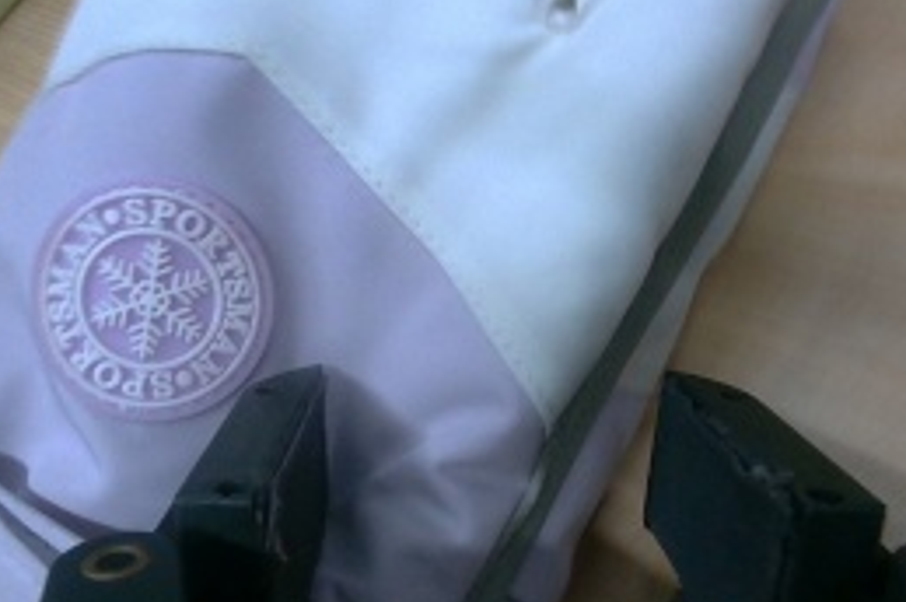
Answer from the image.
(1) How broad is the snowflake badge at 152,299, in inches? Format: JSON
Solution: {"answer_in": 1.2}
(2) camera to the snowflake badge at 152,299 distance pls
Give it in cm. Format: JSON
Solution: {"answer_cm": 9.5}
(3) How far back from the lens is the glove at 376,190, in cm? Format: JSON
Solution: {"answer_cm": 9.6}
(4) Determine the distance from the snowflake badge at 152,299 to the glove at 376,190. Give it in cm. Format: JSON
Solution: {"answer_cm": 3.1}
